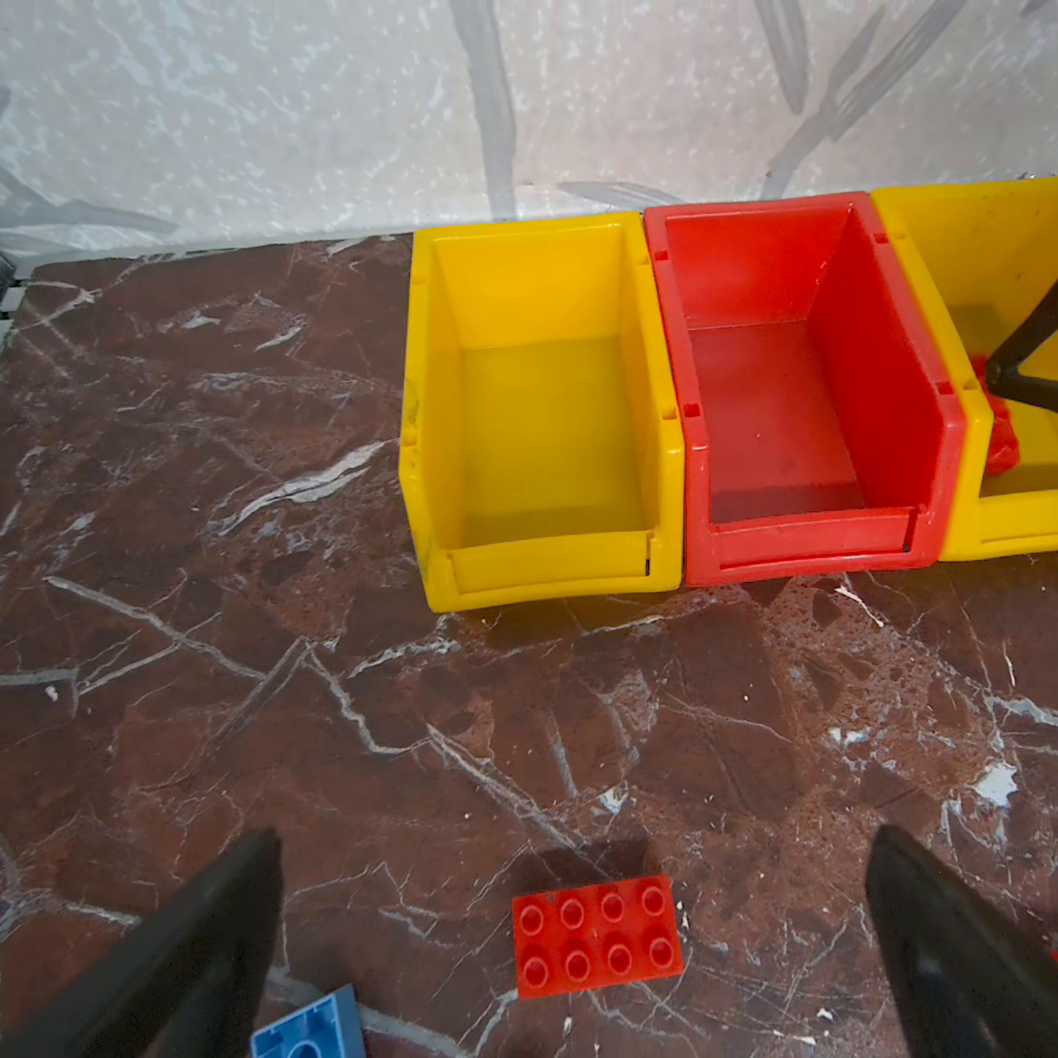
If you measured the red lego at x=596, y=935 with a tape, what would you get along its longest side? It measures roughly 6.3 cm.
Which is nearer to us in this shot, the red lego at x=596, y=935 or the glossy yellow bin at x=984, y=240? The red lego is nearer the lens.
How far would I have to move to get from the glossy yellow bin at x=984, y=240 to the red lego at x=596, y=935 in a straight line? About 38.8 cm.
